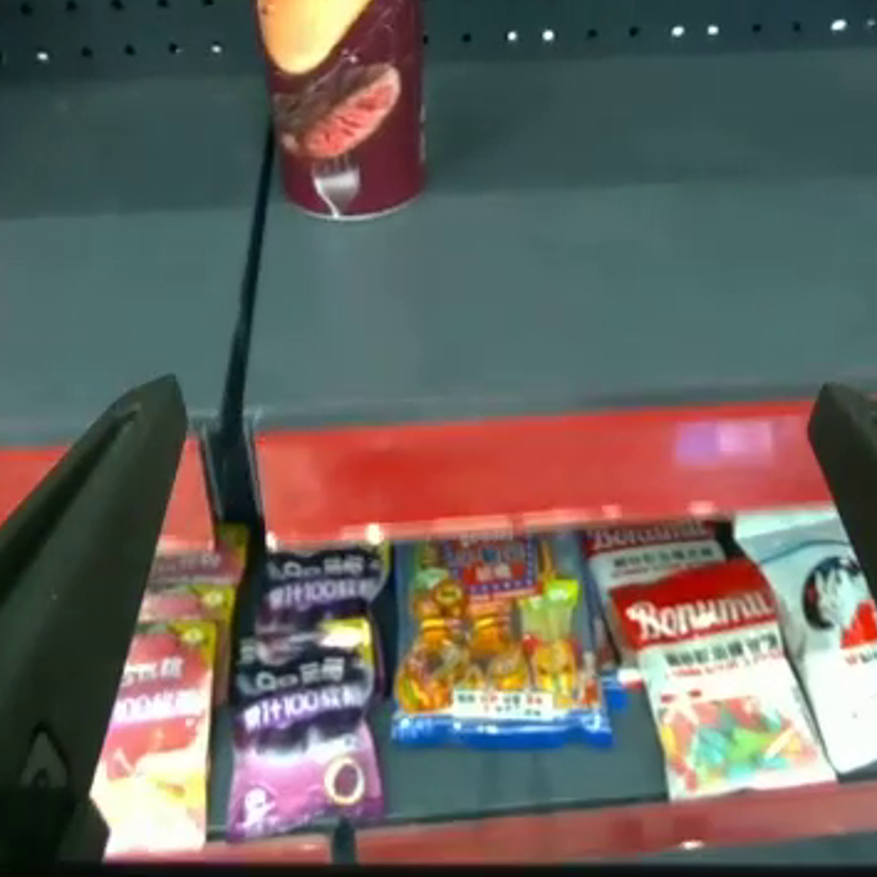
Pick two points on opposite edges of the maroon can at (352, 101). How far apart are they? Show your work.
True size ~ 6.2 cm
Endpoints: (270, 103), (421, 101)
Apparent size = sqrt((421 - 270)**2 + (103 - 101)**2) = 151 px
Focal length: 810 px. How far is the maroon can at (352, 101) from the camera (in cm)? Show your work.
Depth = focal length * true size / apparent size = 810 * 6.2 / 151 = 33.3 cm
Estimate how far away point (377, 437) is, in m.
0.270
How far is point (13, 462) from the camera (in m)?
0.270
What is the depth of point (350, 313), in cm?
30.9
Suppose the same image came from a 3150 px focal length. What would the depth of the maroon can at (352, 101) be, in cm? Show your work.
Depth = focal length * true size / apparent size = 3150 * 6.2 / 151 = 129.3 cm
